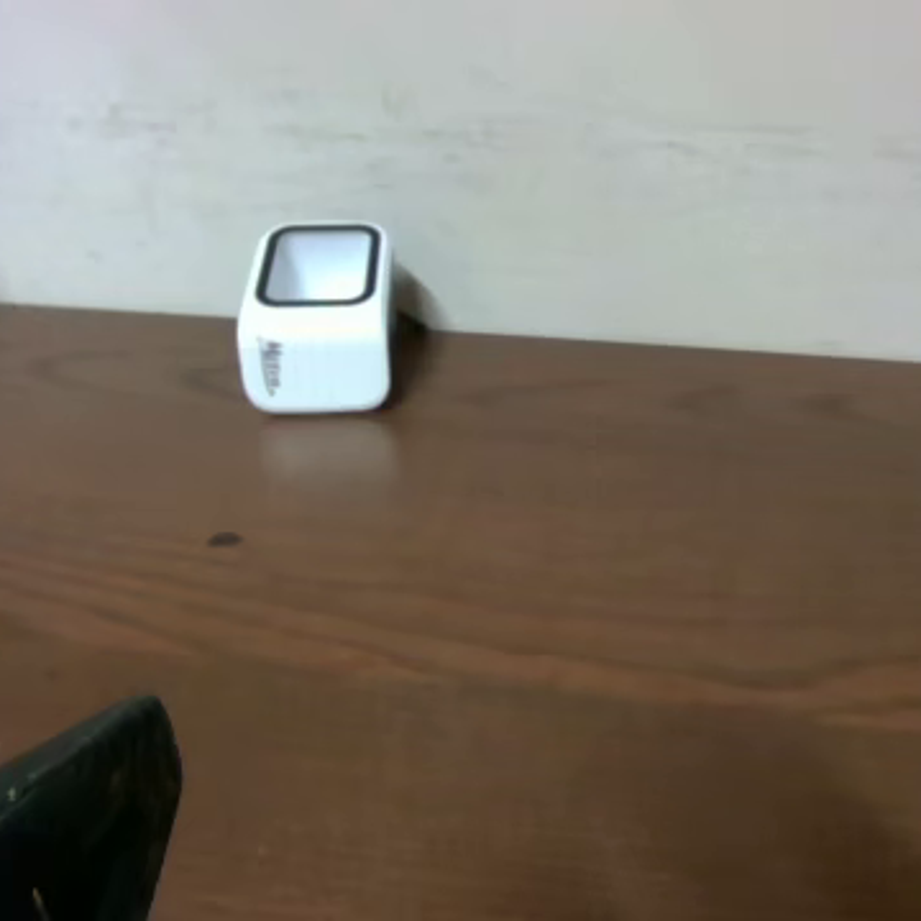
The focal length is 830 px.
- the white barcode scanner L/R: Left.
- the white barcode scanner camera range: 478 mm.
